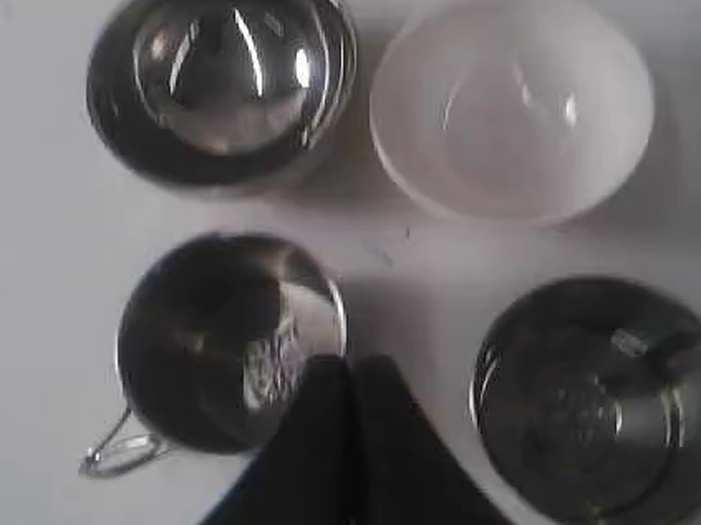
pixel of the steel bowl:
(222,70)
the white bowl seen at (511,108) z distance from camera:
40.5 cm.
